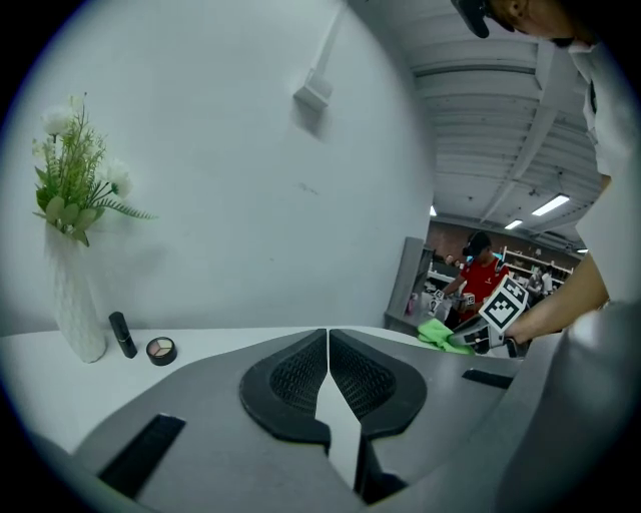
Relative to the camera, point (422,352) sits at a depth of 66mm.
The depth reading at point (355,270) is 635mm.
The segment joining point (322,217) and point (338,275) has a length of 226mm.
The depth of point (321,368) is 92mm.
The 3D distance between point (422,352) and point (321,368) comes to 67mm.
